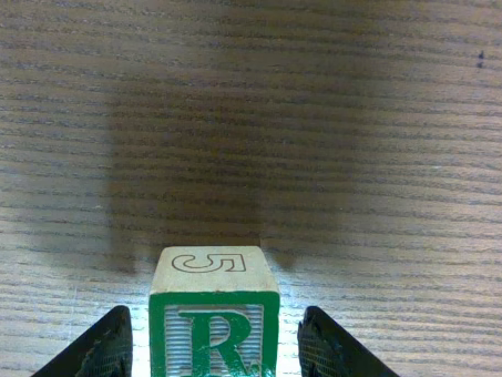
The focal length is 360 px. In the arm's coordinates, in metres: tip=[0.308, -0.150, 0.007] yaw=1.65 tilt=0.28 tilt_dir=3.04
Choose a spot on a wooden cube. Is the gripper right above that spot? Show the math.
Wooden cube: pixel (214, 298)
Where the gripper would land: (209, 327)
Offset right in the image: about 0.001 m
Offset up in the image: about 0.014 m
Image right, in the arm's axes = (cos(yaw), sin(yaw)) = (cos(1.65), sin(1.65)) = (-0.079, 0.997)
Image up, in the arm's axes = (-sin(yaw), cos(yaw)) = (-0.997, -0.079)
Move = offset right * image right + offset up * image up = 0.001 * (-0.079, 0.997) + 0.014 * (-0.997, -0.079) = (-0.014, 0.000) m
New position = tip + move = (0.308, -0.150) + (-0.014, 0.000) = (0.294, -0.150) m
Length of the move = sqrt((-0.014)^2 + 0.000^2) = 0.014 m
Lined up (within 0.02 m)? 0.014 < 0.02, so yes
